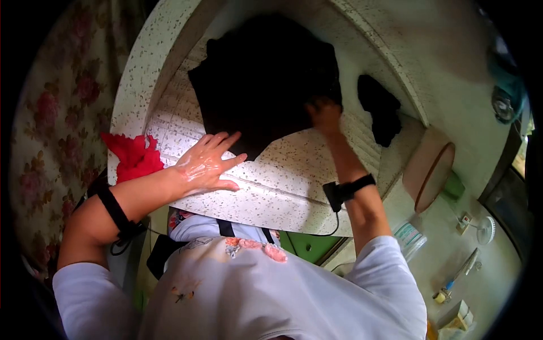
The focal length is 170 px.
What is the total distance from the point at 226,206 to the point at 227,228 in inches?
2.32

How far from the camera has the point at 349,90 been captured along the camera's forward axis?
1.743 ft

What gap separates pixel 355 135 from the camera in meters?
0.553

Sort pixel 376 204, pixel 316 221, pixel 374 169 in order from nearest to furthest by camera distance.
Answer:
pixel 376 204 < pixel 316 221 < pixel 374 169

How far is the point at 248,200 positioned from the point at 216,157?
0.127m

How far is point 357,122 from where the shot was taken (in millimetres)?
564

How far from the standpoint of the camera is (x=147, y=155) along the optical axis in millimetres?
245

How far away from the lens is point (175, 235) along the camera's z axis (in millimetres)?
357

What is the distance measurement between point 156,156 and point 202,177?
0.097 metres

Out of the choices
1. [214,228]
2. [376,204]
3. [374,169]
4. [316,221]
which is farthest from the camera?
[374,169]

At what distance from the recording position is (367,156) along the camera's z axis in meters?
0.595

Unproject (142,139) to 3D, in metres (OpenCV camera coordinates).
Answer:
(-0.235, -0.061, 0.243)

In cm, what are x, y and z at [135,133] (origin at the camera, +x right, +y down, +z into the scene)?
(-24.7, -7.3, 23.5)

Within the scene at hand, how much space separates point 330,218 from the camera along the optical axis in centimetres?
50.8

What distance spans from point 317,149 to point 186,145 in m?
0.340

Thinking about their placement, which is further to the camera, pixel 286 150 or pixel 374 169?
pixel 374 169

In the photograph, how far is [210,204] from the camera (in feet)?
1.179

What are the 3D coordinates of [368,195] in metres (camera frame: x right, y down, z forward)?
(0.181, 0.041, 0.294)

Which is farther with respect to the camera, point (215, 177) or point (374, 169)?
point (374, 169)

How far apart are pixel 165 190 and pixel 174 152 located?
102 mm

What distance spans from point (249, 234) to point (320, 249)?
0.558 m

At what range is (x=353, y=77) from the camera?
503mm
